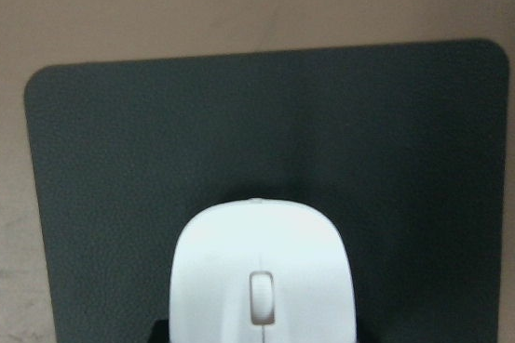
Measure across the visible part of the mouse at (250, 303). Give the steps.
True size ≈ 5.7 cm
Endpoints: (169, 303), (354, 303)
Size in pixels = 354 − 169 = 185 px
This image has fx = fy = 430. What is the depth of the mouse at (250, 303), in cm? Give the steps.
Distance = focal length × true size ÷ size in pixels = 430 × 5.7 ÷ 185 = 13.2 cm
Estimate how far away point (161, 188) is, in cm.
15.6
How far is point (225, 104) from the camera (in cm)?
15.1
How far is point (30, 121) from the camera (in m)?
0.152
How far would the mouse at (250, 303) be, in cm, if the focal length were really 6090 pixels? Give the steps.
Distance = focal length × true size ÷ size in pixels = 6090 × 5.7 ÷ 185 = 187.6 cm
